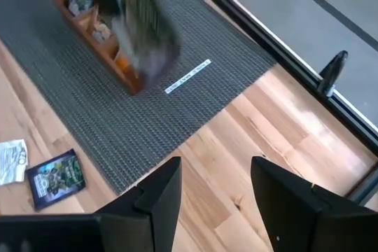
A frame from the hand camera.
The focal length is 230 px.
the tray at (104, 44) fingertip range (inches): 13
